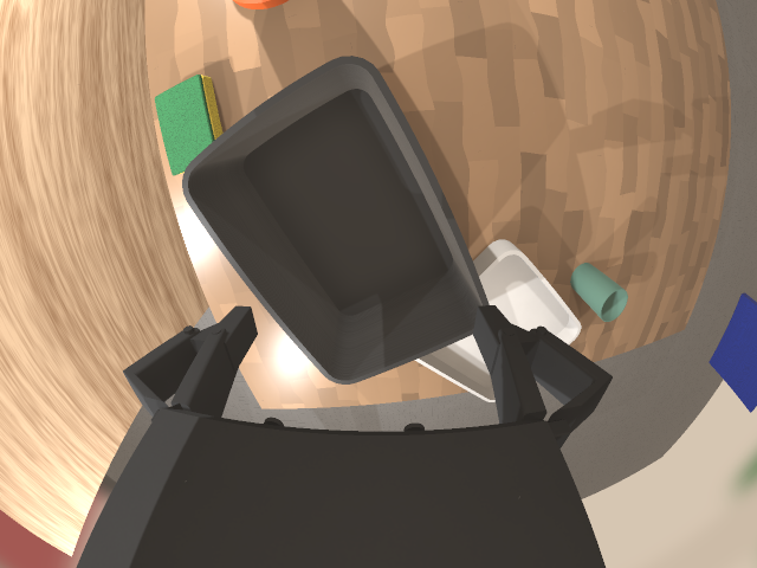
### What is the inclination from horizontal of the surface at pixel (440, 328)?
90 degrees

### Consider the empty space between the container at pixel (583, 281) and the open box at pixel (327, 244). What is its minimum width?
16.7 centimetres

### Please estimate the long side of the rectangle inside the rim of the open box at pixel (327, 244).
21.1 centimetres

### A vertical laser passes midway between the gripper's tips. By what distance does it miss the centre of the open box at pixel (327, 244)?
1.5 centimetres

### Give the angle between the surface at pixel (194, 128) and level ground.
0 degrees

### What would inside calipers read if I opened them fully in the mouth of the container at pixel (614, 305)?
4.3 centimetres

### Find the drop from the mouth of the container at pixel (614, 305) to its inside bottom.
6.8 centimetres

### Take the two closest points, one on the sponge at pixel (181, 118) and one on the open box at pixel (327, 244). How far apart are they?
1.6 centimetres

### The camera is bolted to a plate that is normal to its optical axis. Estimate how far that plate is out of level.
29 degrees

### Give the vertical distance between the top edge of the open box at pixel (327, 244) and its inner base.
10.3 centimetres

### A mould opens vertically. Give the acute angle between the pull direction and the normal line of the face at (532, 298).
0 degrees

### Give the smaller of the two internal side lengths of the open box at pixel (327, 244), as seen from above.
14.2 centimetres

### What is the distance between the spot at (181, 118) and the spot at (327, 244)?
20.0 centimetres

